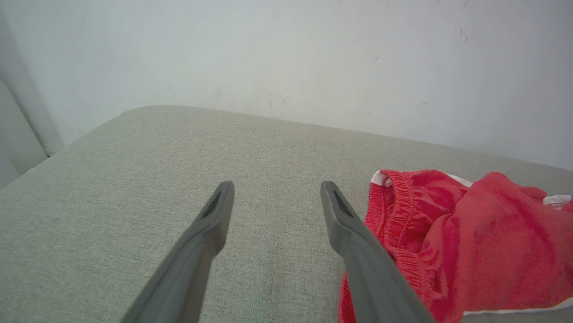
Query: Camera distance of the point at column 351, row 15?
Options: 28 centimetres | 46 centimetres
Result: 46 centimetres
Query: Tell me whether the point at column 230, row 167 is closer to the camera than the point at column 375, row 29.
Options: No | Yes
Result: Yes
Query: Report the point-to-point distance between the point at column 234, row 311 and the point at column 230, row 167.
Options: 37 centimetres | 17 centimetres | 80 centimetres | 8 centimetres
Result: 17 centimetres
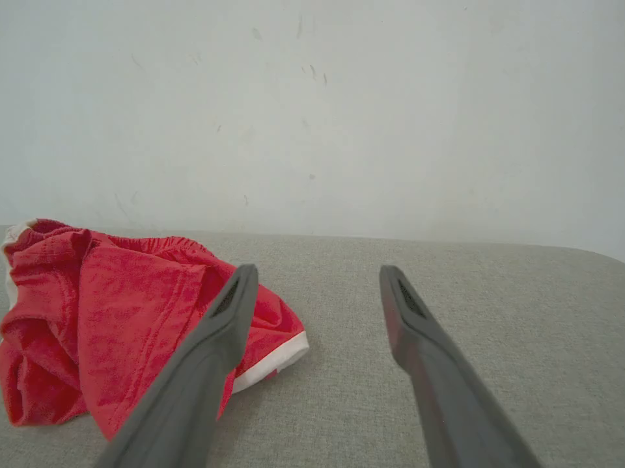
Query: Camera distance of the point at column 550, row 273?
Options: 74 centimetres | 34 centimetres
Result: 34 centimetres
Query: Tell me whether the point at column 439, row 119 is closer to the camera than the point at column 310, row 388.
Options: No | Yes
Result: No
Query: Report the point-to-point distance between the point at column 198, row 256 and the point at column 152, row 420.
Options: 12 centimetres | 20 centimetres
Result: 20 centimetres
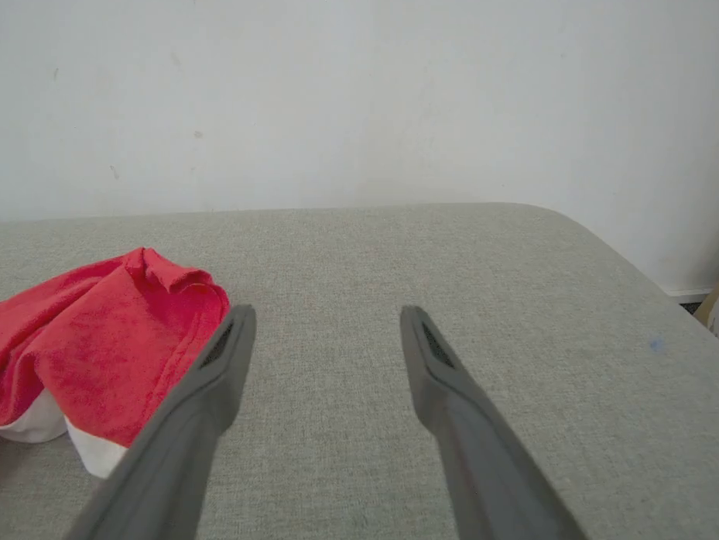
Query: Camera distance of the point at column 234, row 46?
Options: 28 centimetres | 18 centimetres | 44 centimetres | 11 centimetres
Result: 44 centimetres
Query: Tell me whether the point at column 361, row 108 is closer to the camera than the point at column 6, row 349.
Options: No | Yes
Result: No
Query: Report the point-to-point distance between the point at column 234, row 46 and the point at column 361, row 108.
Options: 10 centimetres | 28 centimetres | 16 centimetres
Result: 16 centimetres
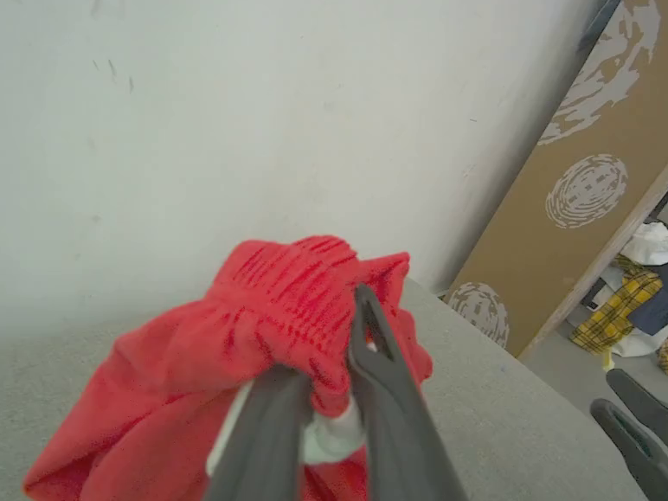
Query: Camera distance of the point at column 529, row 182?
Options: 41 centimetres | 90 centimetres | 61 centimetres
Result: 90 centimetres
Query: Tell me whether the point at column 9, row 146 is closer to the camera than the point at column 191, row 176.
Options: No | Yes
Result: Yes
Query: Report the point-to-point distance between the point at column 504, row 320 and the point at column 9, row 146.
Options: 22 centimetres | 47 centimetres | 101 centimetres
Result: 101 centimetres
